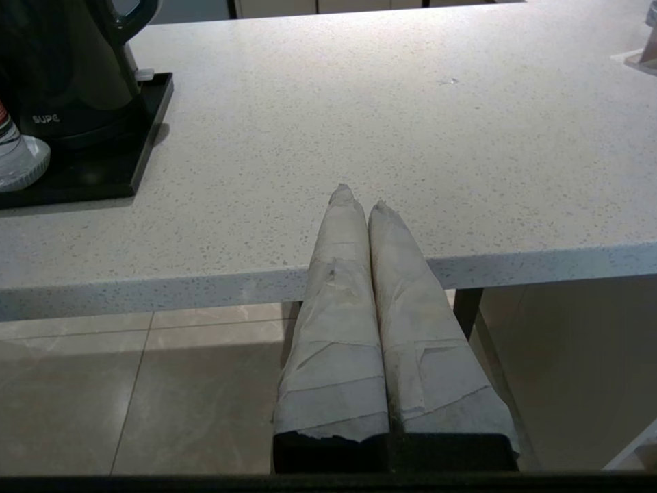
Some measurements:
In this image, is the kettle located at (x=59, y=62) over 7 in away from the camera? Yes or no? Yes.
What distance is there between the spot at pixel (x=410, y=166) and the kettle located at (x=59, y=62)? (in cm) 33.6
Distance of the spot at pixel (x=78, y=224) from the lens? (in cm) 37.0
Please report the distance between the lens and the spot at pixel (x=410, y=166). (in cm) 40.4
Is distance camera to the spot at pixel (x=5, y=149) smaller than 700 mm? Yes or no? Yes.
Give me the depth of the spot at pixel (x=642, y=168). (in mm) 388
